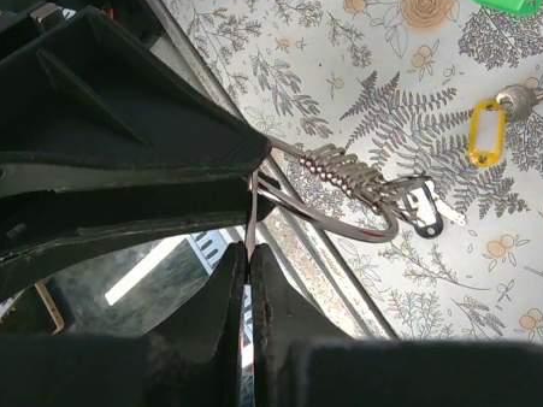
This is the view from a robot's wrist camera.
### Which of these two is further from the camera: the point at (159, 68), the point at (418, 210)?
point at (418, 210)

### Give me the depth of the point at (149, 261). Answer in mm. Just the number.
528

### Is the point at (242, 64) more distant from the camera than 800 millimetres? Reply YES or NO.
NO.

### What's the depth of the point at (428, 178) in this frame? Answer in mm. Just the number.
375

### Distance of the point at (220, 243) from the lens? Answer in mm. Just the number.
479

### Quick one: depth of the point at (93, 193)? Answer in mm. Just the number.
161

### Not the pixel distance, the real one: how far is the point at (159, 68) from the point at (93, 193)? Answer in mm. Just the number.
49

